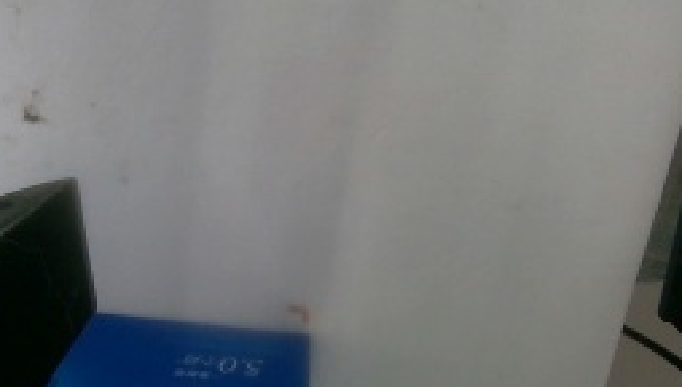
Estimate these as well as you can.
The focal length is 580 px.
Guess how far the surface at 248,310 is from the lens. 25.7cm
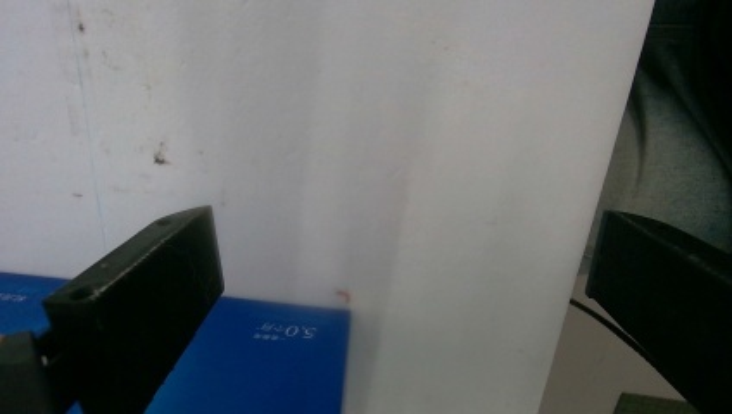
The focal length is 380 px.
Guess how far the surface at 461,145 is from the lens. 21.1cm
